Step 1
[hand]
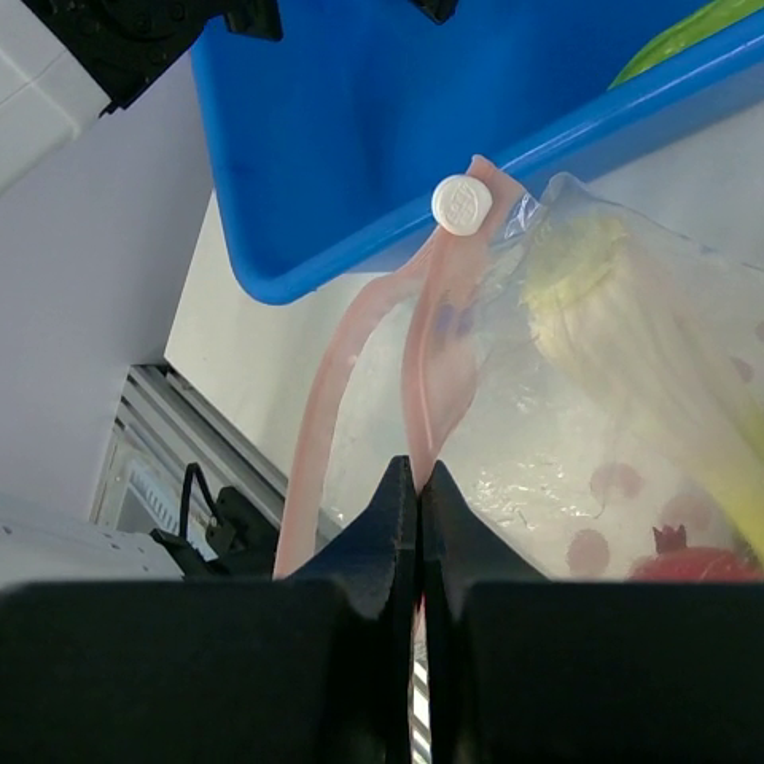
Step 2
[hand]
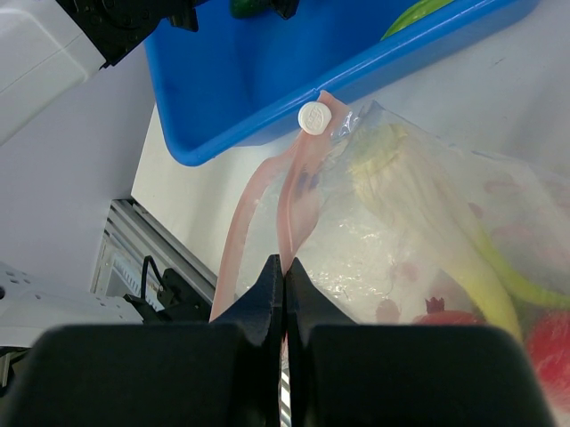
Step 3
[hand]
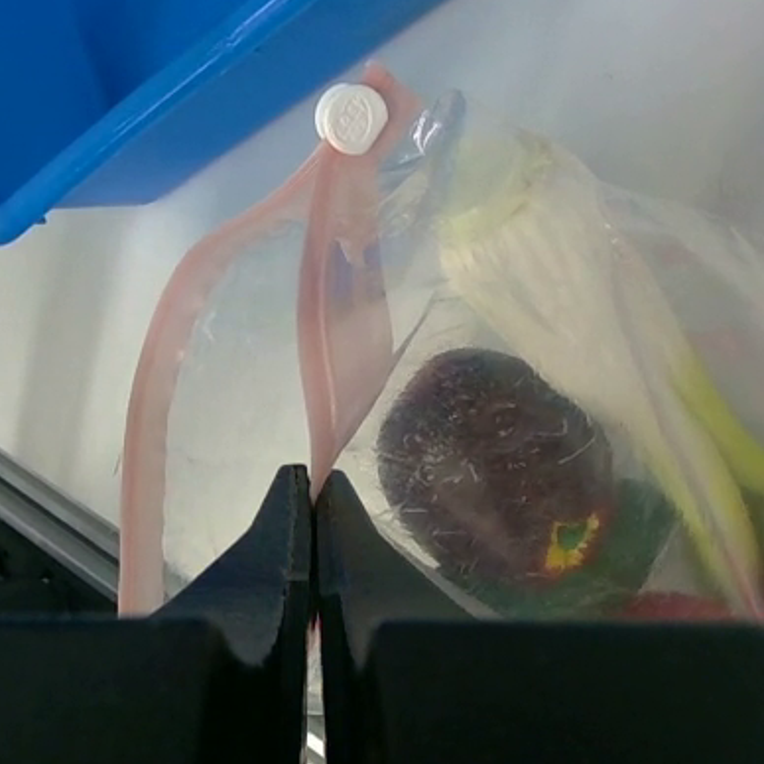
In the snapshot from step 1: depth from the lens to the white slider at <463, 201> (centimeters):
17
